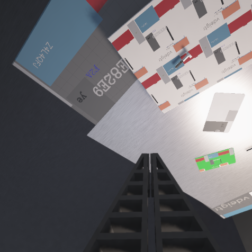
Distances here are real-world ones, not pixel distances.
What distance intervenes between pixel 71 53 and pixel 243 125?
331 mm

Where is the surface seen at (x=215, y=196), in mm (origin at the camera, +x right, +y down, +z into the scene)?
(264, 205, 438)

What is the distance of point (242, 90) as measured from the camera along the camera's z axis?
25.0 cm

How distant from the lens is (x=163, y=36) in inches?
7.85

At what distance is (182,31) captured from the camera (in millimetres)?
193

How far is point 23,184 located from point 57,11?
175.7 centimetres

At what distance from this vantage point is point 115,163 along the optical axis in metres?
1.345

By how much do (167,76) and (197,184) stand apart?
0.321 m

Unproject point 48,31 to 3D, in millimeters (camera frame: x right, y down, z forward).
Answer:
(-102, -130, 242)

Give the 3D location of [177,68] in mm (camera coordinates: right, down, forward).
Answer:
(75, -80, 220)

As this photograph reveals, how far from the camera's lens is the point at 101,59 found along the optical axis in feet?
0.833

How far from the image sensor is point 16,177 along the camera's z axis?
1568 mm

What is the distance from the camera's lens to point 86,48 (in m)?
0.247

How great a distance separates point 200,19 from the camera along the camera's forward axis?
18.3cm

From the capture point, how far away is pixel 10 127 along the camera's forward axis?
122.0 cm
